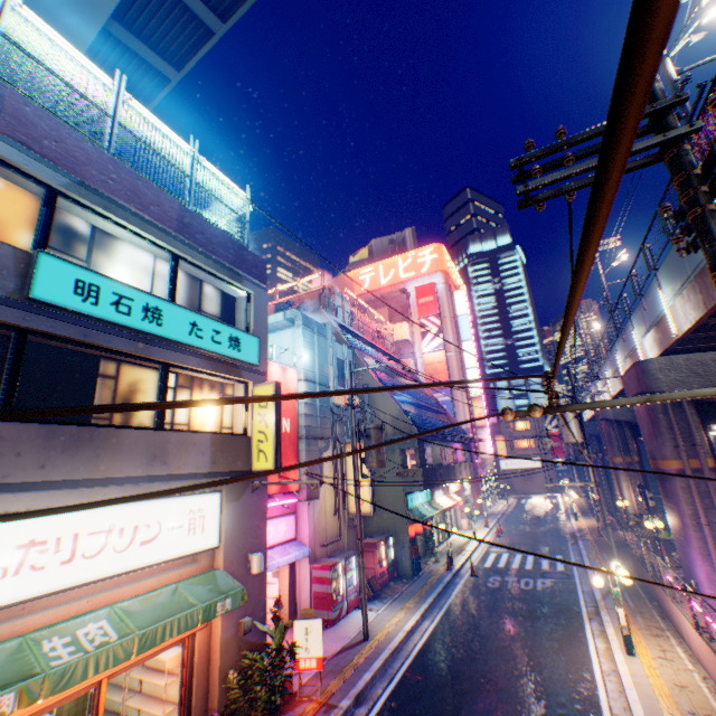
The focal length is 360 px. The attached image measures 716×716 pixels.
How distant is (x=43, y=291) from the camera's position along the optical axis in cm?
643

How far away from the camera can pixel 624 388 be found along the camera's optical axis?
59.3 ft

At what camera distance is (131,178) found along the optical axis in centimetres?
850

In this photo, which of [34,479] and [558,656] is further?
[558,656]

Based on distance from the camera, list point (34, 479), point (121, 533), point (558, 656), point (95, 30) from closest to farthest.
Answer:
point (34, 479)
point (121, 533)
point (558, 656)
point (95, 30)

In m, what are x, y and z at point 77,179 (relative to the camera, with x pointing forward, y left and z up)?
(7.42, 5.81, 3.70)

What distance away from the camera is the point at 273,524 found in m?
13.6

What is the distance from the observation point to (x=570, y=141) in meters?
4.39

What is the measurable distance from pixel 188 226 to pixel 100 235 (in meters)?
2.16

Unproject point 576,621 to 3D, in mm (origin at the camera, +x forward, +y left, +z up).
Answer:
(12984, -7933, -9556)

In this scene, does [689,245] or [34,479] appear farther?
[34,479]

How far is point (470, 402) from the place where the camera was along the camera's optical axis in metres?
43.1

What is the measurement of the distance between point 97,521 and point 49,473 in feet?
4.25

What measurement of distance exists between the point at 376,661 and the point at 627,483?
79.7 feet

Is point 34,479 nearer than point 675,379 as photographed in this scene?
Yes

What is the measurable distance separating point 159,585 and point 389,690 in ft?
22.9

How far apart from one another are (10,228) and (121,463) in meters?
4.92

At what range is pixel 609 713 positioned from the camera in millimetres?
8367

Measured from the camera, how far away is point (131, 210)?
838cm

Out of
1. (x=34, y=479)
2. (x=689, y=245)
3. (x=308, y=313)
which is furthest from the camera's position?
(x=308, y=313)

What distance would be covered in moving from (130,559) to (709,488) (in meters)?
19.1

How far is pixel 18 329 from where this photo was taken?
6.17m

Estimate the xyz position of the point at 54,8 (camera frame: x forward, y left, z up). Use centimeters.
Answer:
(1357, 1151, 1325)
